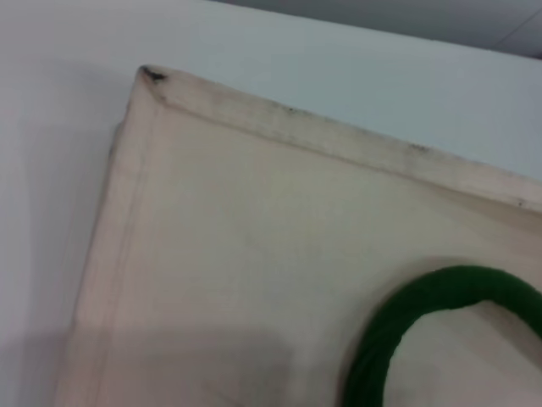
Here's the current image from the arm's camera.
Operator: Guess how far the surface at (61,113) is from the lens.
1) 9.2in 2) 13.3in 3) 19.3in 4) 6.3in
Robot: 1
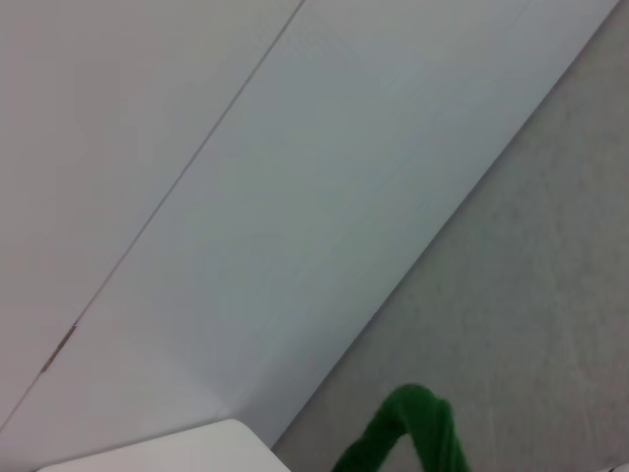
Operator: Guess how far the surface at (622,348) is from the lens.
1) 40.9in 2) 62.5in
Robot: 1
